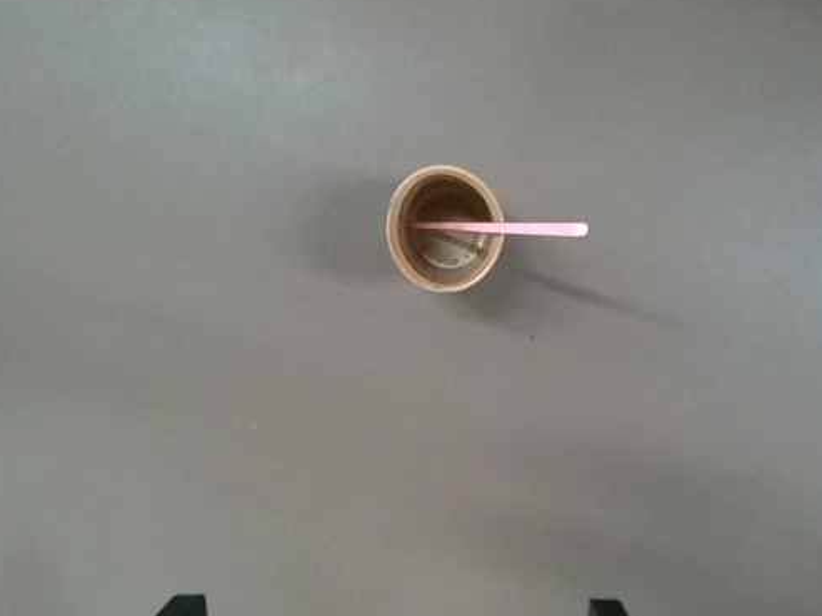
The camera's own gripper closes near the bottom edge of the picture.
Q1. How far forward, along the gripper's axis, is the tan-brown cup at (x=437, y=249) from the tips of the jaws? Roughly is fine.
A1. 40 cm

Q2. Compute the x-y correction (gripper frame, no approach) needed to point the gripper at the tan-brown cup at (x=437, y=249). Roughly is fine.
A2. 1 cm to the right / 12 cm up

